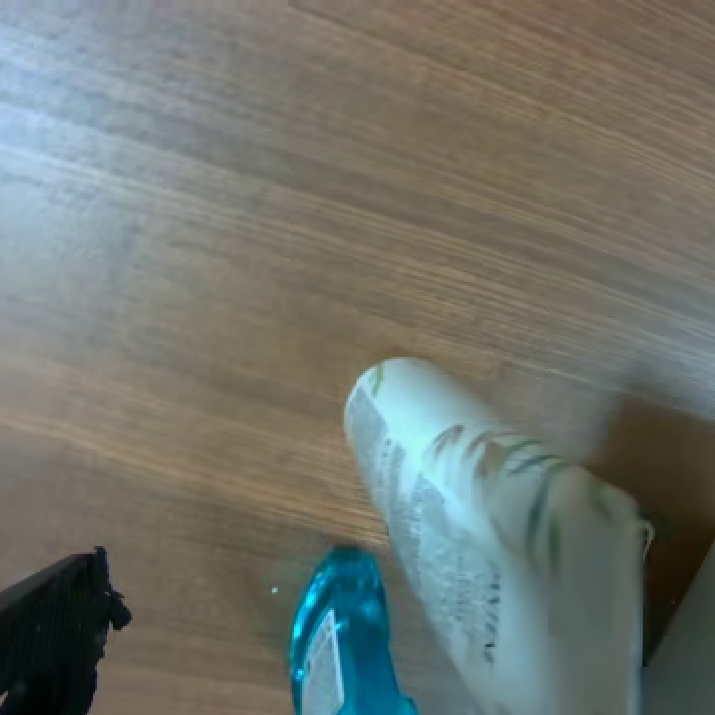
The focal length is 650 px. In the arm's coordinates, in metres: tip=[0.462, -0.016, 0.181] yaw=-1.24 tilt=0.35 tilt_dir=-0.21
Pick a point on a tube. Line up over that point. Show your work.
Tube: at (479, 537)
Going straight down, the gripper lands at: (339, 366)
Gap right in the picture ≈ 0.015 m
Gap up in the picture ≈ -0.003 m
Picture right, in the arm's axes = (cos(yaw), sin(yaw)) = (cos(-1.24), sin(-1.24)) = (0.325, -0.946)
Picture up, in the arm's axes = (-sin(yaw), cos(yaw)) = (0.946, 0.325)
Move = gap right × picture right + gap up × picture up = 0.015 × (0.325, -0.946) + (-0.003) × (0.946, 0.325) = (0.002, -0.015) m
Target = tip + move = (0.462, -0.016) + (0.002, -0.015) = (0.464, -0.031) m
Length of the move = √(0.002² + (-0.015)²) = 0.015 m
Lined up before the move (within 0.02 m)? 0.015 < 0.02, so yes
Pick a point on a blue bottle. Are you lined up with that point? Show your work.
Blue bottle: at (342, 636)
Going straight down, the gripper lands at: (339, 366)
Gap right in the picture ≈ -0.004 m
Gap up in the picture ≈ -0.093 m
Picture right, in the arm's axes = (cos(yaw), sin(yaw)) = (cos(-1.24), sin(-1.24)) = (0.325, -0.946)
Picture up, in the arm's axes = (-sin(yaw), cos(yaw)) = (0.946, 0.325)
Move = gap right × picture right + gap up × picture up = -0.004 × (0.325, -0.946) + (-0.093) × (0.946, 0.325) = (-0.089, -0.026) m
Target = tip + move = (0.462, -0.016) + (-0.089, -0.026) = (0.373, -0.042) m
Length of the move = √((-0.089)² + (-0.026)²) = 0.093 m
Lined up (within 0.02 m)? 0.093 ≥ 0.02, so no
